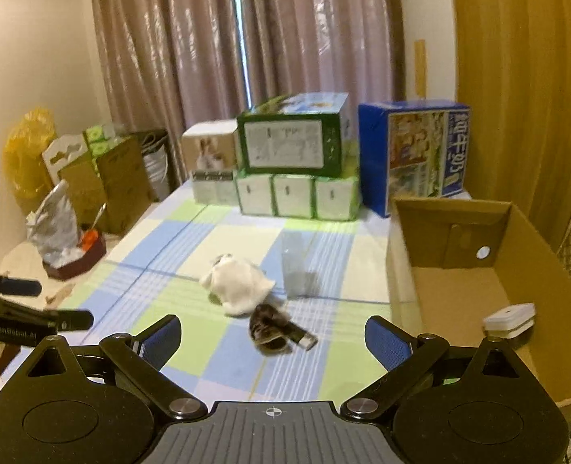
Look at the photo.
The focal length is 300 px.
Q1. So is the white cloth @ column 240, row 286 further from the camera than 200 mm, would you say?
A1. yes

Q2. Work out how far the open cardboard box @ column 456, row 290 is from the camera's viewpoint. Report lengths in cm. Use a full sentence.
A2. From the viewpoint of this photo, the open cardboard box @ column 456, row 290 is 42.5 cm away.

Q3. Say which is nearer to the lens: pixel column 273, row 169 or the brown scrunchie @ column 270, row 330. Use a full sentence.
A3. The nearer to the camera, of pixel column 273, row 169 and the brown scrunchie @ column 270, row 330, is the brown scrunchie @ column 270, row 330.

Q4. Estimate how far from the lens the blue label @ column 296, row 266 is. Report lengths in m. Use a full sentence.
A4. The blue label @ column 296, row 266 is at a depth of 0.439 m.

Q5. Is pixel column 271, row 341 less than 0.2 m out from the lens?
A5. no

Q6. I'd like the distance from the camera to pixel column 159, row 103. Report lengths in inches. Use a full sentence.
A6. The z-distance from the camera to pixel column 159, row 103 is 63.8 in.

